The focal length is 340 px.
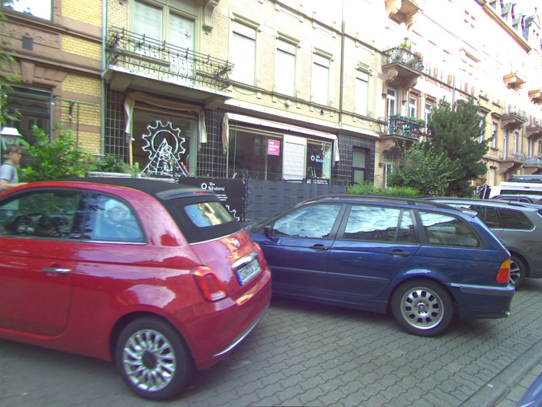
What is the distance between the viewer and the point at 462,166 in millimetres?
15909

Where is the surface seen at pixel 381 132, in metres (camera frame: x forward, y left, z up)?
(17.98, -6.06, 3.72)

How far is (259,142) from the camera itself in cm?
1797

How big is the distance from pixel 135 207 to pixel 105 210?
0.24 metres

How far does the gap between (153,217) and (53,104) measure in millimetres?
7897

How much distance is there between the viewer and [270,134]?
45.3 feet

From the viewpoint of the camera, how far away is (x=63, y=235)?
2772 mm

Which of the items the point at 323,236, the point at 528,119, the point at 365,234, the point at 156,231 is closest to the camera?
the point at 156,231

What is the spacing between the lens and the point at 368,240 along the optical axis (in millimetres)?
5259

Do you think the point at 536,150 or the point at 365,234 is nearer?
the point at 365,234

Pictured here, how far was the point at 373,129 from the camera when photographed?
17529 millimetres

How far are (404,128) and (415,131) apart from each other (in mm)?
1413

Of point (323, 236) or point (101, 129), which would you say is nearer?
point (323, 236)

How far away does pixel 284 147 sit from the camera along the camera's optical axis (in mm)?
14145

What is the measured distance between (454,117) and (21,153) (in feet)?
57.5

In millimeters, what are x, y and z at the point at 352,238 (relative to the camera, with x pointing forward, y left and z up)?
(4709, -1159, -483)

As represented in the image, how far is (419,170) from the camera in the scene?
1613 centimetres

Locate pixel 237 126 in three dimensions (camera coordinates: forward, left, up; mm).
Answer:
(12861, 1241, 2834)

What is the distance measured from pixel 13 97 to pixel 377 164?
15.3 m

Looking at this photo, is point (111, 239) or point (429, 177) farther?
point (429, 177)

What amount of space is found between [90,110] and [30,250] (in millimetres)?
8560

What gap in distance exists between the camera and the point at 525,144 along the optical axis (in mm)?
31739

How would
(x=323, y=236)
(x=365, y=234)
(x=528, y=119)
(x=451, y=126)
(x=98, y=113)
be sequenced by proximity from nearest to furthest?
(x=323, y=236) → (x=365, y=234) → (x=98, y=113) → (x=451, y=126) → (x=528, y=119)
